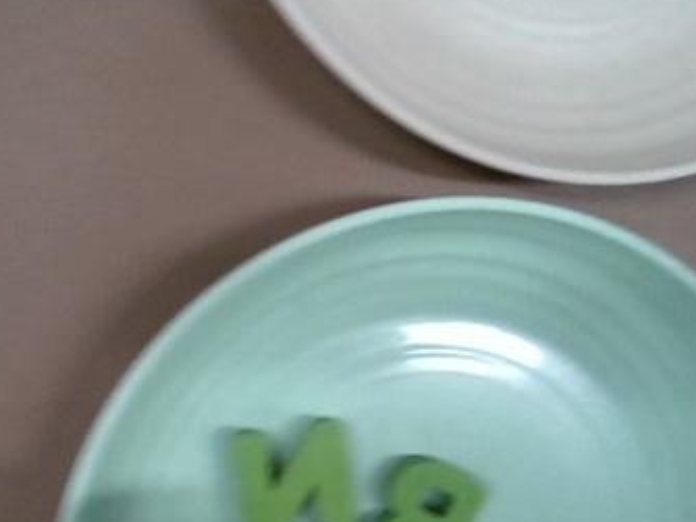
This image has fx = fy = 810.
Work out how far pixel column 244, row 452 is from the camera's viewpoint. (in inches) By my estimate, pixel column 244, row 452 is 7.9in from the camera.
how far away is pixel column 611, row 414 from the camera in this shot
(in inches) Pixel column 611, row 414 is at a depth of 8.9in.
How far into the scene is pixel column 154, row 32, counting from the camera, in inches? By my estimate, pixel column 154, row 32 is 8.0in from the camera.
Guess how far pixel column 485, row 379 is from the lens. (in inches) Pixel column 485, row 379 has a depth from the camera of 8.7in.
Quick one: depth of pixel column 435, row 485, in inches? The range from the camera to pixel column 435, row 485 is 8.3in.
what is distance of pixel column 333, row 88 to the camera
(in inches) From the viewpoint of this photo, pixel column 333, row 88 is 8.4in away.
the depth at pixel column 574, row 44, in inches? Pixel column 574, row 44 is at a depth of 8.8in.
